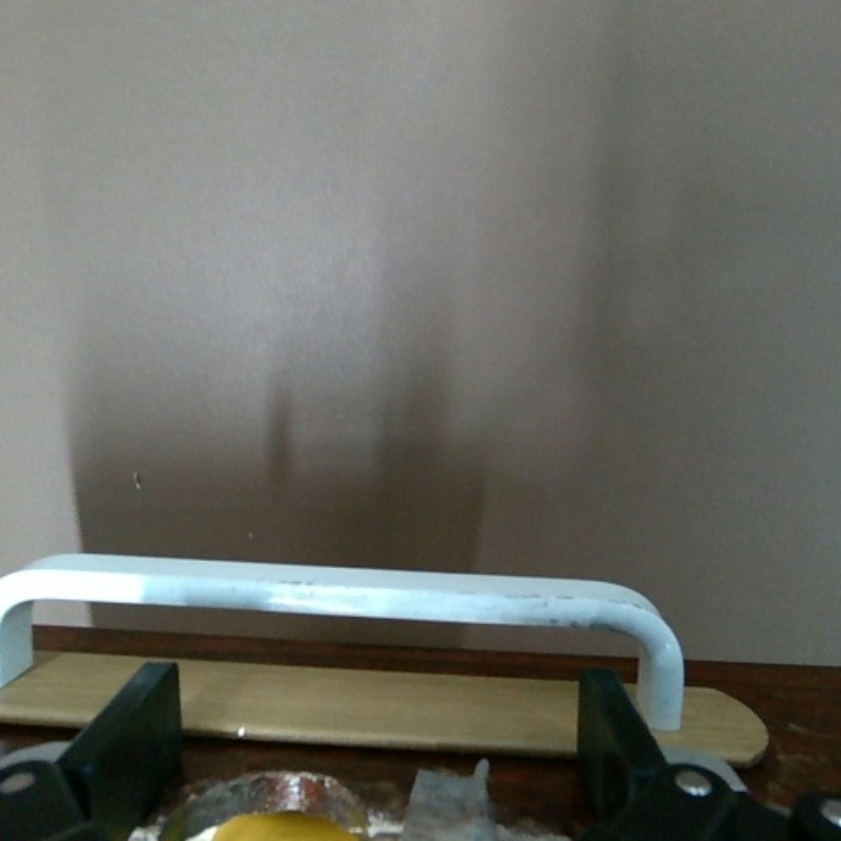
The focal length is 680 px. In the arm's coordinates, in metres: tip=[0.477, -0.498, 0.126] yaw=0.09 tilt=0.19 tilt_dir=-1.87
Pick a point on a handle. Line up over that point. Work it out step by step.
Handle: at (314, 598)
Going straight down, the gripper lands at: (420, 489)
Error right in the image ~ -0.015 m
Error up in the image ~ 0.021 m (measured parallel to the ground, though from here the point appears below the landing spot)
Image right, in the arm's axes = (cos(yaw), sin(yaw)) = (cos(0.09), sin(0.09)) = (0.996, 0.090)
Image up, in the arm's axes = (-sin(yaw), cos(yaw)) = (-0.090, 0.996)
Move = error right * image right + error up * image up = -0.015 * (0.996, 0.090) + 0.021 * (-0.090, 0.996) = (-0.017, 0.020) m
Goal = tip + move = (0.477, -0.498) + (-0.017, 0.020) = (0.460, -0.478) m
Length of the move = sqrt((-0.017)**2 + 0.020**2) = 0.026 m
Lined up before moving (within 0.02 m)? 0.026 >= 0.02, so no
